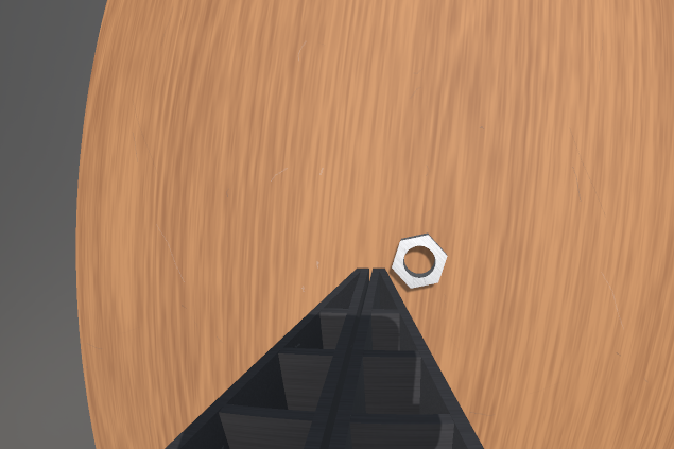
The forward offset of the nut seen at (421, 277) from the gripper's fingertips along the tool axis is 0.8 in.
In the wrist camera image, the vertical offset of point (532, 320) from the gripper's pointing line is 0.8 in down.
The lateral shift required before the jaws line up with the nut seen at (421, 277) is 0.6 in right.
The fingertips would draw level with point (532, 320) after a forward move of 0.9 in.
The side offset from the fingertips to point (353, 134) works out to 0.3 in left.
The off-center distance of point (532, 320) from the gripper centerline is 2.2 in right.
